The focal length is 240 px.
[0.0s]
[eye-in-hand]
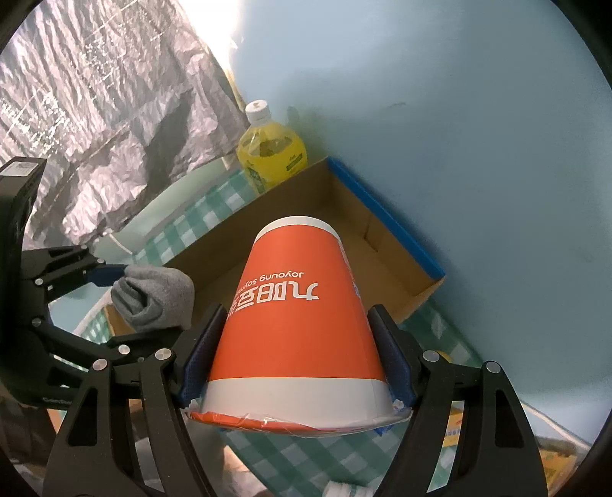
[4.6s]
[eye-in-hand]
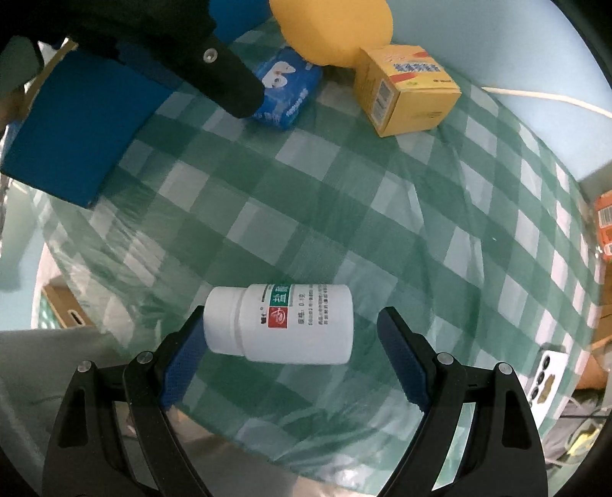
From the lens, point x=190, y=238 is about 16cm away.
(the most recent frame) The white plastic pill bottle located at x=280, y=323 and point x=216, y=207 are 10cm apart.
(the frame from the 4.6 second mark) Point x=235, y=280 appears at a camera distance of 15cm.
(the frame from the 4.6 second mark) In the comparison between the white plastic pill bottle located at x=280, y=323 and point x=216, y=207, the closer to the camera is the white plastic pill bottle located at x=280, y=323.
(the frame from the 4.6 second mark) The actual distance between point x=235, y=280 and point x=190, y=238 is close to 5cm.
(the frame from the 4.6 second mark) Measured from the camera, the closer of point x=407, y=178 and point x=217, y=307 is point x=217, y=307.
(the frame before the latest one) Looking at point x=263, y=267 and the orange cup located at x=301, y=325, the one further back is point x=263, y=267.
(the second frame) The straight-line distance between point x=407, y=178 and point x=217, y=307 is 17cm.
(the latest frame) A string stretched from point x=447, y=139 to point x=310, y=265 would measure 18cm.
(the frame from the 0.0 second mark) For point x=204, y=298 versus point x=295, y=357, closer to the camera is point x=295, y=357.
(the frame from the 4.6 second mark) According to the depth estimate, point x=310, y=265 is 16cm from the camera.
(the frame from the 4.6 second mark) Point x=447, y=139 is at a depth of 18cm.
